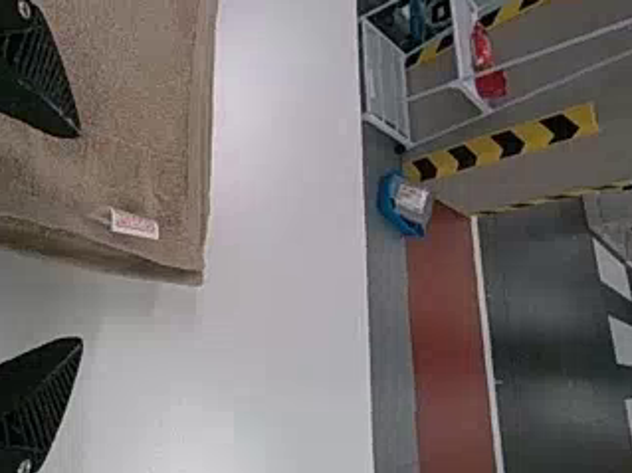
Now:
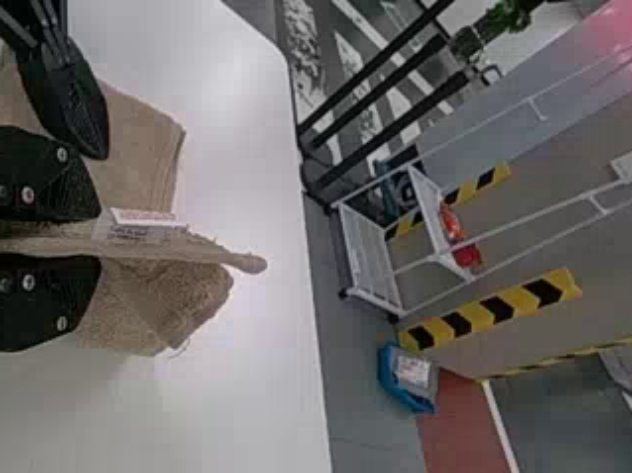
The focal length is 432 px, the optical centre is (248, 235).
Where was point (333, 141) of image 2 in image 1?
out of view
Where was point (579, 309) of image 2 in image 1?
[591, 146]
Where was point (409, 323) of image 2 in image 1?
[415, 154]
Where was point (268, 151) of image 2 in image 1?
out of view
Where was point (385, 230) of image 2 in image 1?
[406, 55]
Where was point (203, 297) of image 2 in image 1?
moved
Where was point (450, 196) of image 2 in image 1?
[488, 17]
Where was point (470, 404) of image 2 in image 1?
[456, 234]
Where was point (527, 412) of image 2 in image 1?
[505, 246]
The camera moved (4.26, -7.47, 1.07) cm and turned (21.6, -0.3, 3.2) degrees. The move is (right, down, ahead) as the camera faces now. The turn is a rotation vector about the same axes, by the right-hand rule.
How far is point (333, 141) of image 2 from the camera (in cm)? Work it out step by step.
Same point in image 1: out of view, so can't triangulate
Estimated depth ≈ 285.6 cm
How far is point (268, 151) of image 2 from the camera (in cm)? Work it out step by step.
Same point in image 1: out of view, so can't triangulate
Estimated depth ≈ 58.2 cm
